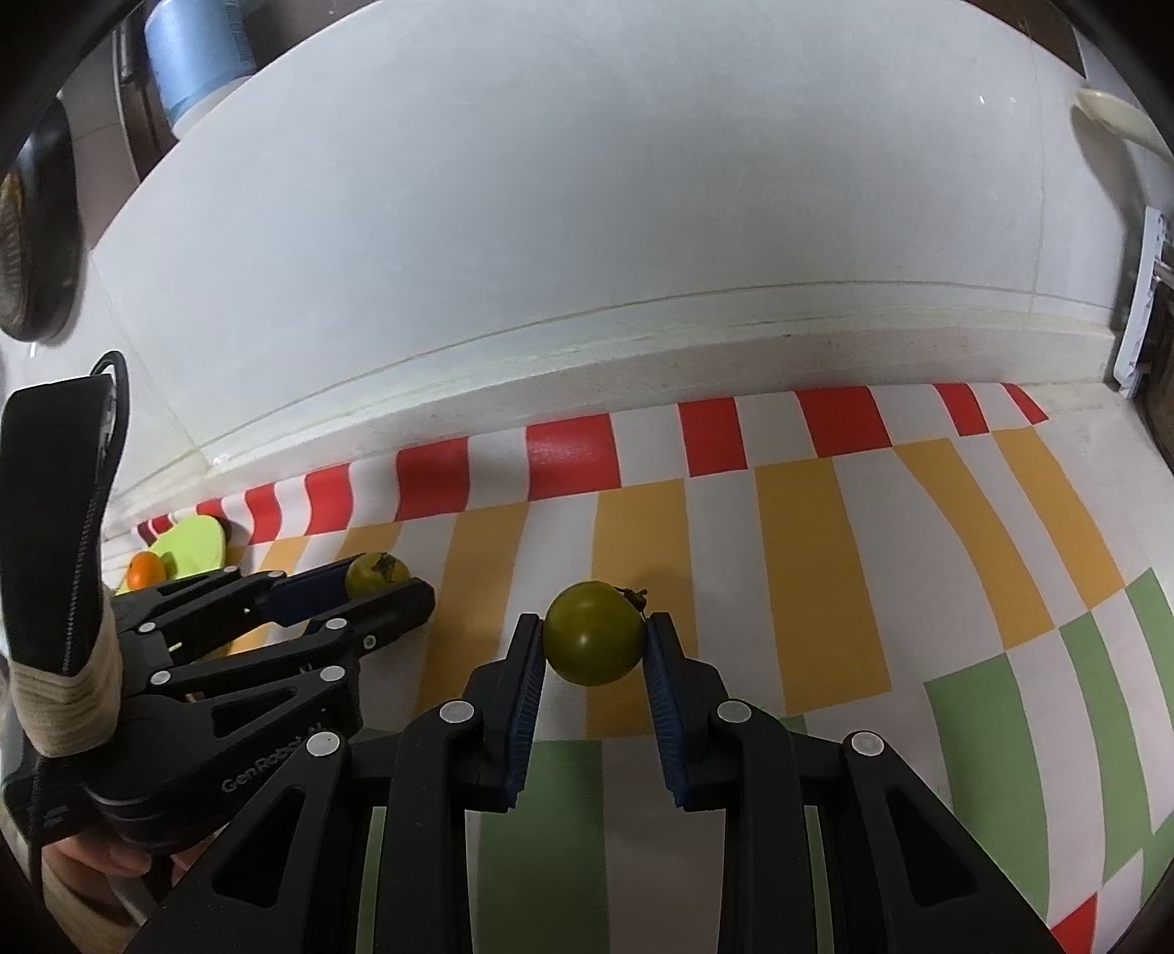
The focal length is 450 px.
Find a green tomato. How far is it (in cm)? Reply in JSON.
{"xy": [593, 627], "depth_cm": 10.6}
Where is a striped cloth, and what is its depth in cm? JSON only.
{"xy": [910, 564], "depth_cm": 13.9}
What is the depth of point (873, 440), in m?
0.181
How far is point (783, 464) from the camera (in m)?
0.187
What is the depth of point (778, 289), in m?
0.184
